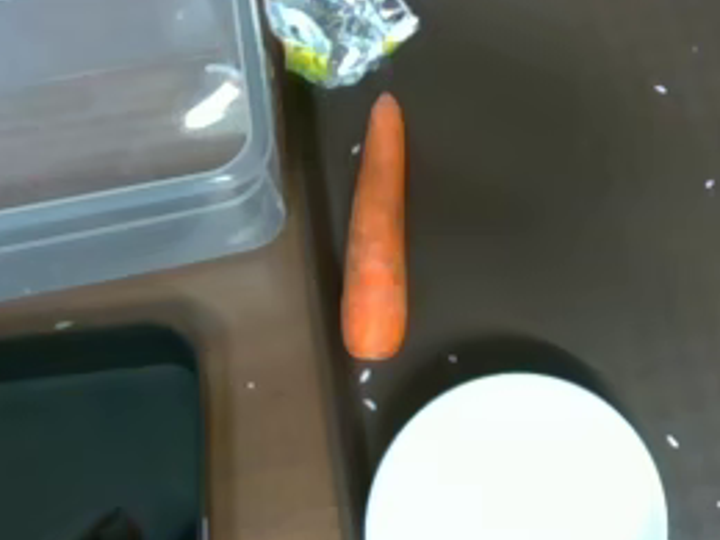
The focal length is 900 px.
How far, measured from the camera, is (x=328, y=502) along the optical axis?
418 mm

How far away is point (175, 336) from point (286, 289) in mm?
54

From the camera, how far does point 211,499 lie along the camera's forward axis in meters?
0.425

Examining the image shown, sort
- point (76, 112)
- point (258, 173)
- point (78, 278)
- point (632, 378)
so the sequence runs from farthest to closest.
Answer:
point (76, 112) > point (78, 278) > point (632, 378) > point (258, 173)

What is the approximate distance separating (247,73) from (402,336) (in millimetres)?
134

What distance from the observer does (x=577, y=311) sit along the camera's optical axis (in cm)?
42.7

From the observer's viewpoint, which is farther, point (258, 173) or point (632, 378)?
point (632, 378)

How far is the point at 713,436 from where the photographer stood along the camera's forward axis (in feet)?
1.312

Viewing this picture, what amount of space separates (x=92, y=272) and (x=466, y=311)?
17.2 cm

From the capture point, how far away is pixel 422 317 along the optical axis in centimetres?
43.7

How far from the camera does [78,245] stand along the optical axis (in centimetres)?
41.1

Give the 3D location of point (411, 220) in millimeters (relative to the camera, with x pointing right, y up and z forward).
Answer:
(26, 25, 453)

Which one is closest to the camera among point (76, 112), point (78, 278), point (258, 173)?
point (258, 173)

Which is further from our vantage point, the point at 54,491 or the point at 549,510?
the point at 54,491

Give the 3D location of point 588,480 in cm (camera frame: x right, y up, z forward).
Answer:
(9.6, -8.9, 37.2)

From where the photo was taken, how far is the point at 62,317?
0.461 metres

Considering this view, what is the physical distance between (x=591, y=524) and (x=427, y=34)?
0.268 meters

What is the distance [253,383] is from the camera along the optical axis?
439 mm

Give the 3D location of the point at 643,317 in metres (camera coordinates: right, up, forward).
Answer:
(0.137, -0.023, 0.422)

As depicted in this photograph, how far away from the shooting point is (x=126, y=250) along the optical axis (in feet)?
1.417

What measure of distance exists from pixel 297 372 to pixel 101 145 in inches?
6.07

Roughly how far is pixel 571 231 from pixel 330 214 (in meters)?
0.119

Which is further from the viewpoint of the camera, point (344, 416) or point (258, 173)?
point (344, 416)
